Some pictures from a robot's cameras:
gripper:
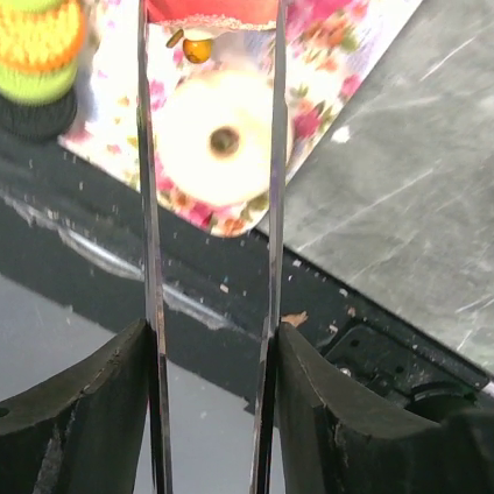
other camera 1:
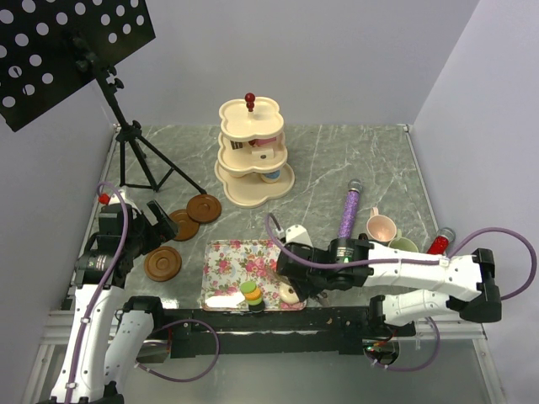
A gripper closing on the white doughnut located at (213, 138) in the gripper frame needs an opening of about 57 millimeters.
